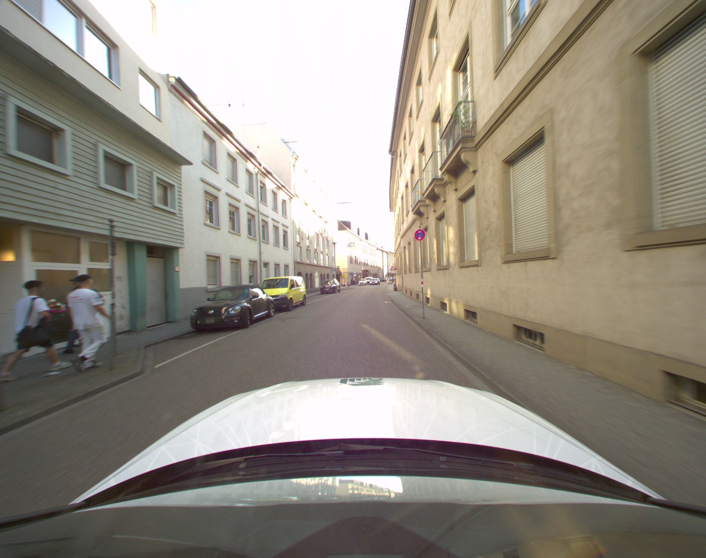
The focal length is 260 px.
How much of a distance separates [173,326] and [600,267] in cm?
1234

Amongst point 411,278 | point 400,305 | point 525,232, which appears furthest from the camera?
point 411,278

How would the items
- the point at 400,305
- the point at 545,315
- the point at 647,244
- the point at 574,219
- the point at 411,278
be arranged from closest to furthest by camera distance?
the point at 647,244 → the point at 574,219 → the point at 545,315 → the point at 400,305 → the point at 411,278

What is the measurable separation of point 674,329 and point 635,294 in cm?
51

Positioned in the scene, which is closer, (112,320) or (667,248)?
(667,248)

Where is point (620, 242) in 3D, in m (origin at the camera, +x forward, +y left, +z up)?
(3.26, -3.25, 0.43)

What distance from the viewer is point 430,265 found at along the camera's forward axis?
12.7 m

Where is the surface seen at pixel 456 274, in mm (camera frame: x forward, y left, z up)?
(9069, -3396, 99)

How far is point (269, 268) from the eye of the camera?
66.8 feet

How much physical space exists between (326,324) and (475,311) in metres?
4.78

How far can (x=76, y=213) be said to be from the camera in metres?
6.69

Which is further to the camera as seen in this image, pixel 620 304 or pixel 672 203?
pixel 620 304

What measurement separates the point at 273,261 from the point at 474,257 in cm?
1657

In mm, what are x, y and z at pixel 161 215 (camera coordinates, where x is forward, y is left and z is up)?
(9653, 7168, 2219)

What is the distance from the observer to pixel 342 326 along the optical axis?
8.53m

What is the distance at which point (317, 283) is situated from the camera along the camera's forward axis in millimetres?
34801

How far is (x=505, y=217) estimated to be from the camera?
19.3ft

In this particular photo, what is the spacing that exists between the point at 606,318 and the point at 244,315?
29.5 ft

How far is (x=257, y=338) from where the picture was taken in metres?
7.23

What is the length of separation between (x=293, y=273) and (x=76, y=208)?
1938 cm

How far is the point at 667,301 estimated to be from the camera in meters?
2.80

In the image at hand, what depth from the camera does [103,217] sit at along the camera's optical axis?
292 inches

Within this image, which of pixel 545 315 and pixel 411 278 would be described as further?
pixel 411 278
